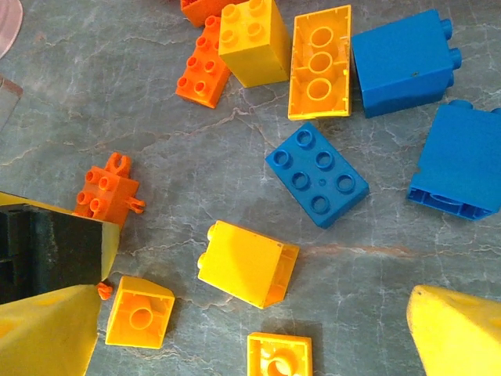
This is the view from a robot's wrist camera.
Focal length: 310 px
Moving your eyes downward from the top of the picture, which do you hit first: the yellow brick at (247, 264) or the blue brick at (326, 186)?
the blue brick
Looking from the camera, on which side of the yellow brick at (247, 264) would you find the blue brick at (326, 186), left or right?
right
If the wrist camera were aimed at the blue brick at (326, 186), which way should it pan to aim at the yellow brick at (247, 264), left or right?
left
